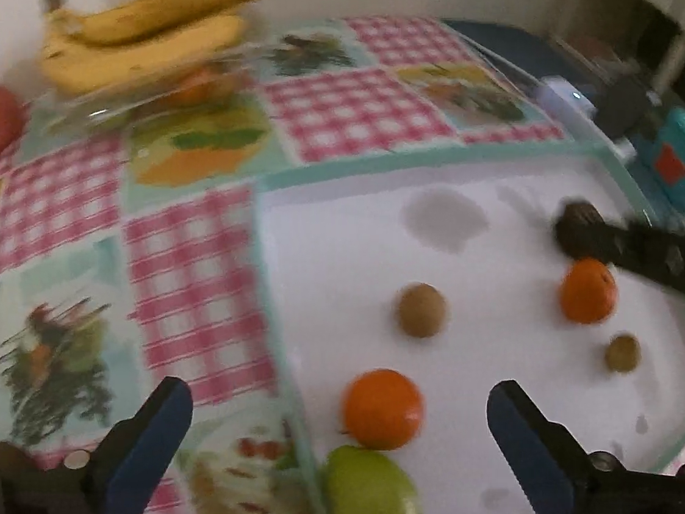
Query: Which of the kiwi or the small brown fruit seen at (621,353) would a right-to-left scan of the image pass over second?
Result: the kiwi
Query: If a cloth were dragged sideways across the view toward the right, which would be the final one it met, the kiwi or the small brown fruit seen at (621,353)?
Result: the small brown fruit
